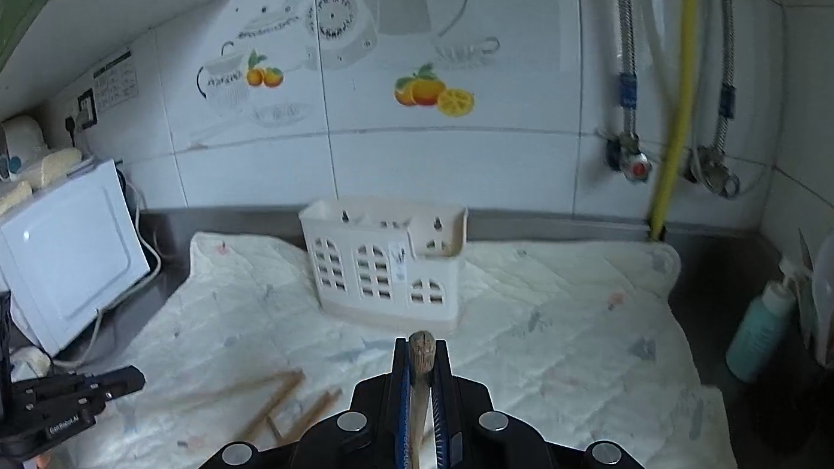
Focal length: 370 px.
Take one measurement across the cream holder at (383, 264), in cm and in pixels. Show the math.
Real span ≈ 15.8 cm
Edge pixels: (374, 325), (385, 199)
Span in pixels = √((385 - 374)² + (325 - 199)²) = 126 px
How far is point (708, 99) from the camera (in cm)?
31.0
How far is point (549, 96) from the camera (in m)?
0.392
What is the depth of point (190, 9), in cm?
40.5
